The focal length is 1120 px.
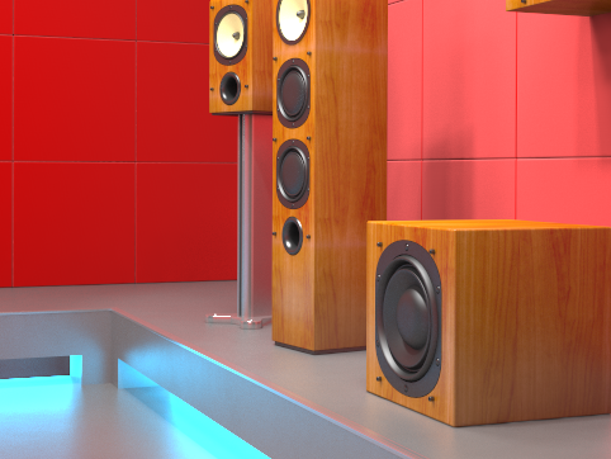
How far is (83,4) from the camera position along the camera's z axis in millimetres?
4473

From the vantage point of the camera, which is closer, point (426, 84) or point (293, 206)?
point (293, 206)

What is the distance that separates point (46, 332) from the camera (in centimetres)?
369

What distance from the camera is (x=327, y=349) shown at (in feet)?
9.44

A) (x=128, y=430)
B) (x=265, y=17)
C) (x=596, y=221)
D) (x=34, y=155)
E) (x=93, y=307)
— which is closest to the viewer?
(x=596, y=221)

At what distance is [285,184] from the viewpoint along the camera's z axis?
9.62ft

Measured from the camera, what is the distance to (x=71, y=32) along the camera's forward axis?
446 centimetres

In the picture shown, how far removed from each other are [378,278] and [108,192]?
2.43m

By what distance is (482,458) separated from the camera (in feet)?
6.09

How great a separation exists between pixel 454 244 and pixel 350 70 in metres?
0.94

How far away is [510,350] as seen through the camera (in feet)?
6.93

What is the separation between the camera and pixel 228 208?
4761 millimetres

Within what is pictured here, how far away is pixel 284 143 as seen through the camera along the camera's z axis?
2.95 m

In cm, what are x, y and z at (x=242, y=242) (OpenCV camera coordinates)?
(-19, 4, 340)

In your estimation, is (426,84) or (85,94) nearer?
(426,84)

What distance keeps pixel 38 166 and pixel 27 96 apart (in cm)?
28

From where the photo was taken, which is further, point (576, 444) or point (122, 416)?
point (122, 416)

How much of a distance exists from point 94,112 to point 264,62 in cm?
140

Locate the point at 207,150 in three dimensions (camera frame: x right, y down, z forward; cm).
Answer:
(-41, -33, 471)

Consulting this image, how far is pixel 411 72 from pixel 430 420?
157cm

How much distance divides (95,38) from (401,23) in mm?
1523

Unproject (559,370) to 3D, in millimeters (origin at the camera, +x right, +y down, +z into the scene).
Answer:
(478, 265, 2157)

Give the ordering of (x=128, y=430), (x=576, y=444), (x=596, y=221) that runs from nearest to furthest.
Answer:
(x=576, y=444) < (x=596, y=221) < (x=128, y=430)
